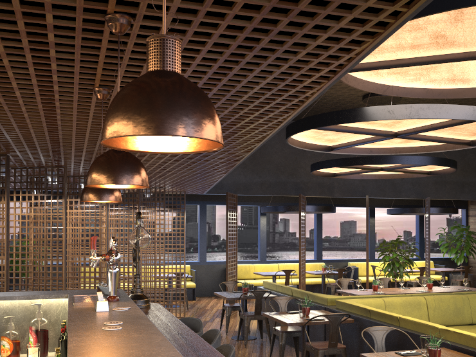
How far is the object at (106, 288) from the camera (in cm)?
404.7
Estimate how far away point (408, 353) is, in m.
5.093
